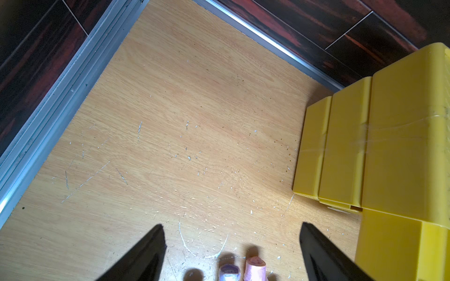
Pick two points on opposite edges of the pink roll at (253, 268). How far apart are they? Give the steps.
Physical size ~ 3.7 cm
Edge pixels: (245, 268), (265, 268)
Size in pixels = 265 - 245 = 20 px
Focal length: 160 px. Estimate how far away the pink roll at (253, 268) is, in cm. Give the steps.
Distance from the camera = focal length * physical size / size in pixels = 160 * 3.7 / 20 = 29.6 cm
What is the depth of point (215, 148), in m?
0.33
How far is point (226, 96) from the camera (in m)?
0.35
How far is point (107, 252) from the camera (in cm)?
25.6
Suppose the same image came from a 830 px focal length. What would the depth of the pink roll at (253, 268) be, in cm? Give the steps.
Distance from the camera = focal length * physical size / size in pixels = 830 * 3.7 / 20 = 153.6 cm
